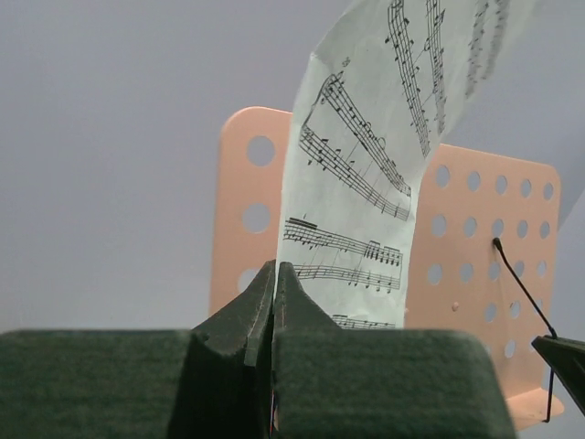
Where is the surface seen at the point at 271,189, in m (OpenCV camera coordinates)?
(-0.016, -0.023, 0.240)

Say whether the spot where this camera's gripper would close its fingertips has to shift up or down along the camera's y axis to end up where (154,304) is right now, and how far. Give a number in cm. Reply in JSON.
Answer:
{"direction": "down", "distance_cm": 5.4}

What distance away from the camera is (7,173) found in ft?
0.905

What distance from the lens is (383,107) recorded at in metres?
0.188

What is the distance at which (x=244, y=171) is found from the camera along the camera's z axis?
9.07 inches

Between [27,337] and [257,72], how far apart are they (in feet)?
1.088

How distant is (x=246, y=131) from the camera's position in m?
0.229

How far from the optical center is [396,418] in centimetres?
2.9

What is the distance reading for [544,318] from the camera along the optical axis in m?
0.392

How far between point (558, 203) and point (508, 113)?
0.117 m

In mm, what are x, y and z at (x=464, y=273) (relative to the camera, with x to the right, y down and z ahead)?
(159, 47, 335)

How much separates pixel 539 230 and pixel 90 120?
45.7cm

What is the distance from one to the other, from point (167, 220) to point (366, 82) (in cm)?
21.8

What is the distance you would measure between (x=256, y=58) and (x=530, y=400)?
1.497 feet

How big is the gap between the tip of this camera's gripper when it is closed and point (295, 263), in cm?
0.9

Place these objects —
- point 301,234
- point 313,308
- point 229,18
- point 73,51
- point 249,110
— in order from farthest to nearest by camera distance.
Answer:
point 229,18 > point 73,51 > point 249,110 > point 301,234 > point 313,308

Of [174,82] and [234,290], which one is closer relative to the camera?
[234,290]

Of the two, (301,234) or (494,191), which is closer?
(301,234)

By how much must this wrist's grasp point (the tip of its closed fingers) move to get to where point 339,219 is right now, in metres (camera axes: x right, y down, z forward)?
(0.029, -0.021, 0.031)

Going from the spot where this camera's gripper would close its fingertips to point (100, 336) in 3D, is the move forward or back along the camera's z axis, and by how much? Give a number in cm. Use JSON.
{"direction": "back", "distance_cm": 11.6}

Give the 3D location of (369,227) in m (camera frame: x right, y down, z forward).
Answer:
(0.042, 0.002, 0.205)

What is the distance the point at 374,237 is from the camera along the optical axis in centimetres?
21.1

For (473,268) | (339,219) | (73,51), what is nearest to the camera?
(339,219)

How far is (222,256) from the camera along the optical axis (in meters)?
0.229

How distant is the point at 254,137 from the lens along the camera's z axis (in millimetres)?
232

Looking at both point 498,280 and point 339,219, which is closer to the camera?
point 339,219

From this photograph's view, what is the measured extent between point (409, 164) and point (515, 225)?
0.217m
